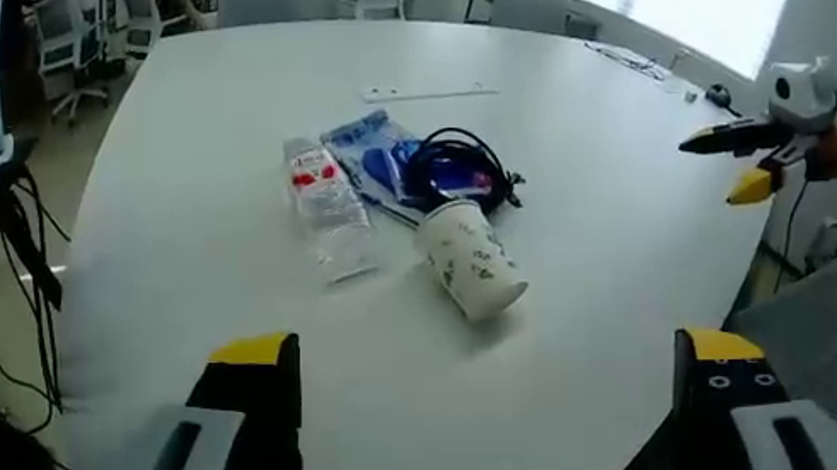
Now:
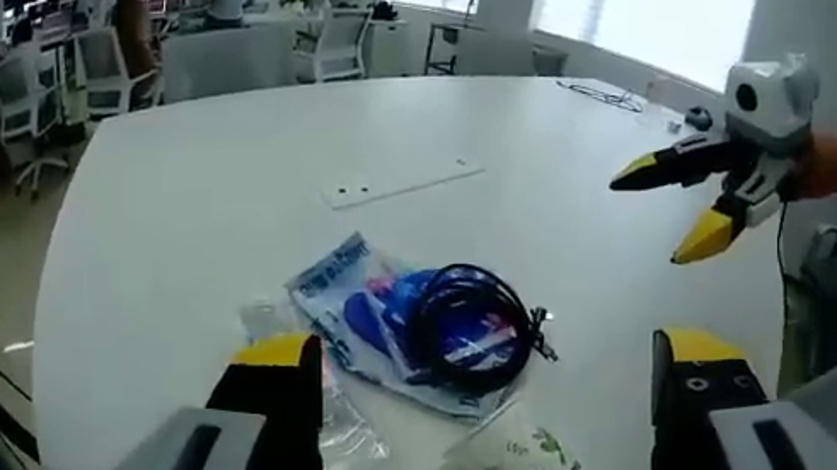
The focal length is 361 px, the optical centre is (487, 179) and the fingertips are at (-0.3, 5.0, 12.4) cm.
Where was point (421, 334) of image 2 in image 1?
[418, 173]
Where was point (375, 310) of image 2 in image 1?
[388, 161]
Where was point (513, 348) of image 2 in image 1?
[489, 196]
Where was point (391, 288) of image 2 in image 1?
[402, 145]
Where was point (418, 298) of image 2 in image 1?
[419, 150]
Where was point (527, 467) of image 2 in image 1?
[472, 246]
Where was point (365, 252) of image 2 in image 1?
[387, 124]
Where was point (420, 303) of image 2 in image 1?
[419, 153]
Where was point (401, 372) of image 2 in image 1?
[397, 196]
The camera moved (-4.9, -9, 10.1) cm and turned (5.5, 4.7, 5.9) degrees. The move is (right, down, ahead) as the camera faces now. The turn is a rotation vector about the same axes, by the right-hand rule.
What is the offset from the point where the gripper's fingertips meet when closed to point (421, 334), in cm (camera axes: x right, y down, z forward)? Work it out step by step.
Same point in image 1: (418, 173)
Lens distortion: too large to triangulate
Depth ≈ 26.4 cm
Right of the camera ≈ -5.2 cm
Down from the camera ≈ 12.3 cm
From the fingertips = (right, down, depth) − fingertips = (-5.2, 12.3, 26.4) − (-0.3, 5.0, 12.4) = (-4.9, 7.3, 14.0) cm
Is that point where the fingertips would close? no
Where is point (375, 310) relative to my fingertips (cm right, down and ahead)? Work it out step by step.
Same point in image 1: (388, 161)
Lens distortion: too large to triangulate
Depth ≈ 27.0 cm
Right of the camera ≈ -9.1 cm
Down from the camera ≈ 10.7 cm
From the fingertips = (right, down, depth) − fingertips = (-9.1, 10.7, 27.0) − (-0.3, 5.0, 12.4) = (-8.8, 5.7, 14.6) cm
Is that point where the fingertips would close? no
